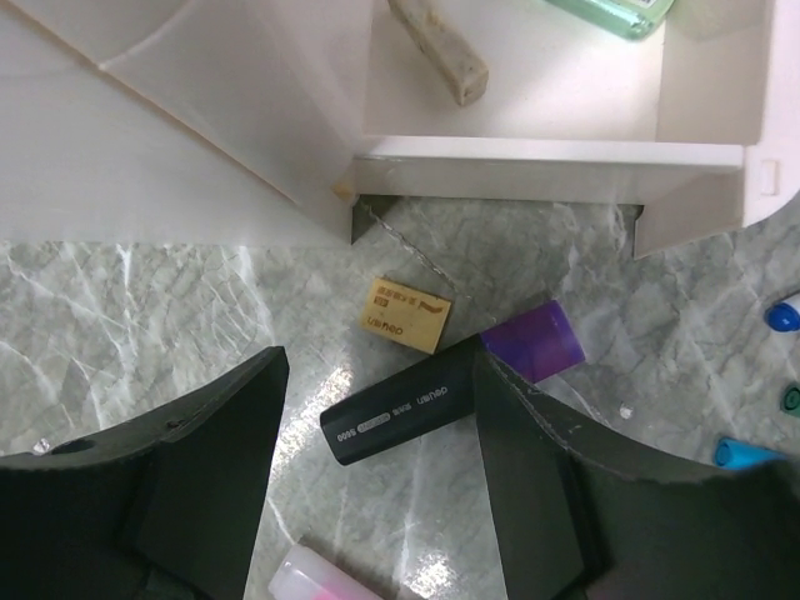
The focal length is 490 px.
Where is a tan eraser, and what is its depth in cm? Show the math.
Location: (403, 314)
Edge pixels: (366, 300), (443, 328)
Size in pixels = √((443 - 366)² + (328 - 300)²) = 82 px
True size ≈ 3.2 cm
Distance from the camera = focal length × true size / size in pixels = 490 × 3.2 / 82 = 19.1 cm
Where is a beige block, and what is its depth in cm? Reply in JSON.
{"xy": [431, 51], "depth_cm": 18.1}
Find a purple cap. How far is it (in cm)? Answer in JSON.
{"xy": [538, 341], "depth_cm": 18.3}
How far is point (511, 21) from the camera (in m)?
0.195
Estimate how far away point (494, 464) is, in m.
0.119
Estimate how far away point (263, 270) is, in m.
0.212
